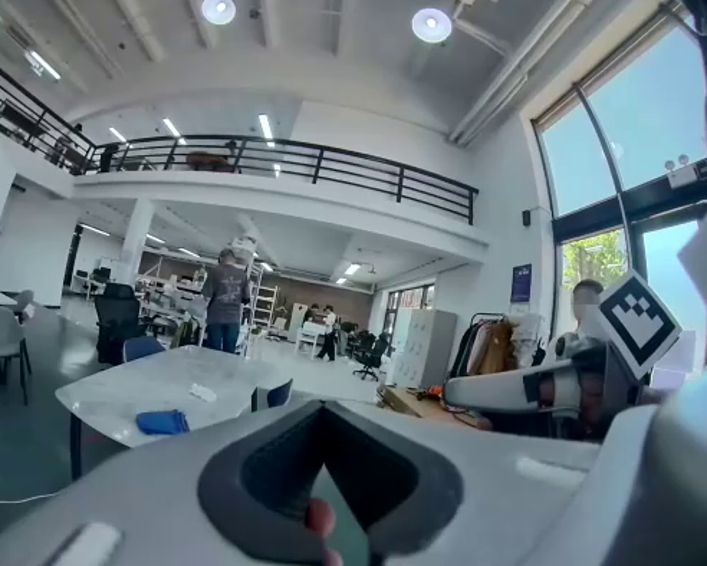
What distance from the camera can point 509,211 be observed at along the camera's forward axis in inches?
102.88

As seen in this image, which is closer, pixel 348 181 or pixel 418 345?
pixel 348 181

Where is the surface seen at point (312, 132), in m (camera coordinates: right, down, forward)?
(-0.579, -2.403, 3.051)

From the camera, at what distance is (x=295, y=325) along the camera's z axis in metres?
5.965

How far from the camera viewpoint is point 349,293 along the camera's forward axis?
6130mm

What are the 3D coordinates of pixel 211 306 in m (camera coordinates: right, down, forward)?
(-1.467, 0.237, 1.953)

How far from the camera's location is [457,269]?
11.928 feet

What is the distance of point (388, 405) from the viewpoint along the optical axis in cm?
203.5

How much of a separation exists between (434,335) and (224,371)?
3013 millimetres

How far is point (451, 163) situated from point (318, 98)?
2513 millimetres

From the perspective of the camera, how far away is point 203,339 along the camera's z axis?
1920 mm

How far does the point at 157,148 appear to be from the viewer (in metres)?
2.675

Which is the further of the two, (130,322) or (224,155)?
(224,155)

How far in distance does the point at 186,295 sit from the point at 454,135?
4.949 meters

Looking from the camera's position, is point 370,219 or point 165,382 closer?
point 165,382

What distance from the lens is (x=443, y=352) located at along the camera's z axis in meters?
3.280

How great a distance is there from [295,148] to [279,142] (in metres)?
0.259

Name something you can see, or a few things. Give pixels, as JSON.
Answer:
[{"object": "table", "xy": [115, 381]}]
